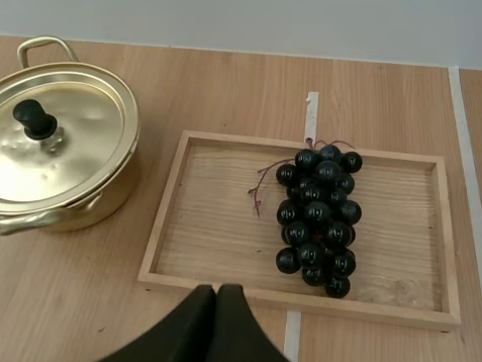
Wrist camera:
Of the black knob and the gold pot located at x=35, y=154, the smaller one in real life is the black knob.
If the robot picked up the wooden tray located at x=209, y=238, it would carry it to the black knob by moving it to the left in the frame.
In this photo, the way the gold pot located at x=35, y=154 must go, left or right, to reach the wooden tray located at x=209, y=238 is right.
For the wooden tray located at x=209, y=238 versus the black knob in the camera frame, the vertical direction is down.
